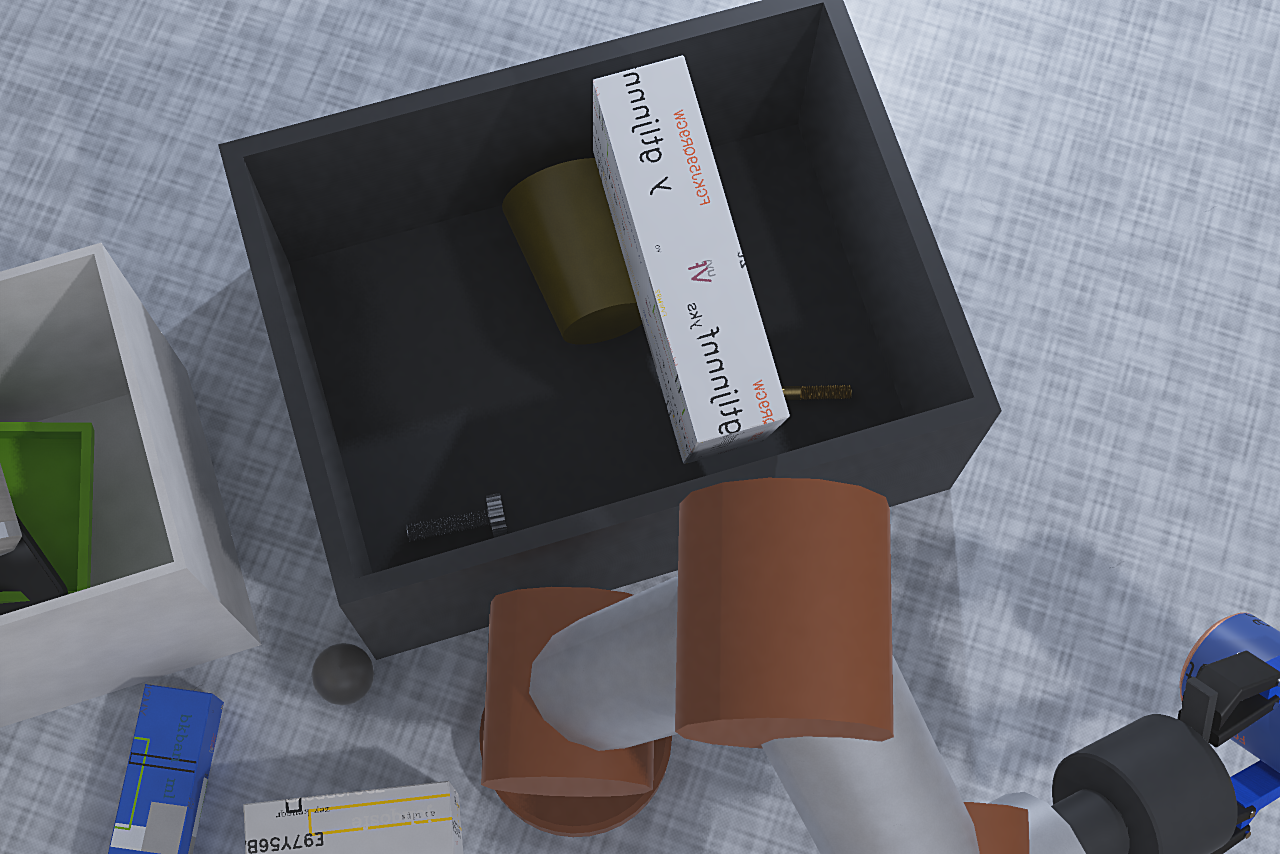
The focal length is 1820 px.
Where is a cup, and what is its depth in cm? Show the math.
Position in the image: (574, 251)
Edges: (544, 169), (594, 342)
Size in pixels = sqrt((594 - 544)^2 + (342 - 169)^2) = 180 px
True size ≈ 12.0 cm
Distance = focal length * true size / size in pixels = 1820 * 12.0 / 180 = 121.3 cm
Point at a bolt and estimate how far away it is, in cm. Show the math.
Position in the image: (464, 522)
Edges: (407, 533), (503, 514)
Size in pixels = sqrt((503 - 407)^2 + (533 - 514)^2) = 98 px
True size ≈ 6.5 cm
Distance = focal length * true size / size in pixels = 1820 * 6.5 / 98 = 120.7 cm
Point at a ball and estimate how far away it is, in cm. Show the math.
Position in the image: (342, 674)
Edges: (343, 643), (343, 705)
Size in pixels = 705 - 643 = 62 px
True size ≈ 3.9 cm
Distance = focal length * true size / size in pixels = 1820 * 3.9 / 62 = 114.5 cm
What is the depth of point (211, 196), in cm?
128.6
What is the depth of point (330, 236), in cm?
124.8
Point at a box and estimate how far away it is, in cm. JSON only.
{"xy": [684, 261], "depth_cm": 103.3}
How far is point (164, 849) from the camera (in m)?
1.113
